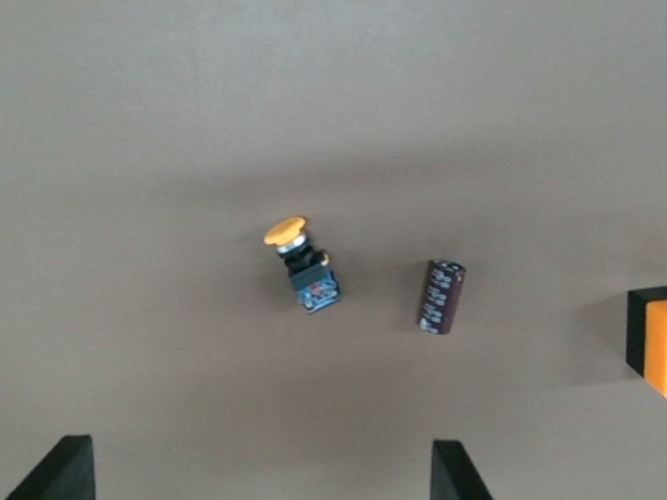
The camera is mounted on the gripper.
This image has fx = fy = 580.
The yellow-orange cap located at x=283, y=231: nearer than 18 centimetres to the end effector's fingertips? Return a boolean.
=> False
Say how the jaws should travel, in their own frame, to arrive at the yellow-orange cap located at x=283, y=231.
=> 0.5 centimetres left, 3.4 centimetres up, 32.7 centimetres forward
